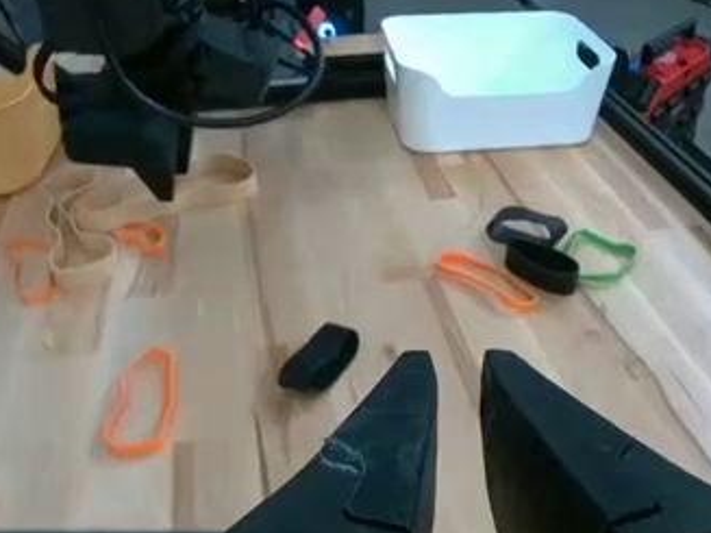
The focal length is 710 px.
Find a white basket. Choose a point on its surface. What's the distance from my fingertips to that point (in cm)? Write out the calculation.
Where the fingertips would meet: at (469, 391), depth ≈ 10.9 cm
White basket: at (477, 96), depth ≈ 59.8 cm
Ahead = object depth - fingertip depth = 59.8 - 10.9 = 48.9 cm
Right of the fingertips ≈ 5.4 cm
Down from the fingertips ≈ -16.6 cm
Straight-line distance = sqrt(ahead^2 + right^2 + down^2) = sqrt(48.9^2 + 5.4^2 + (-16.6)^2) = 51.9 cm
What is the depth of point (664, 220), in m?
0.55
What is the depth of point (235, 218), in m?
0.54
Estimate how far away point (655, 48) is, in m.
2.05
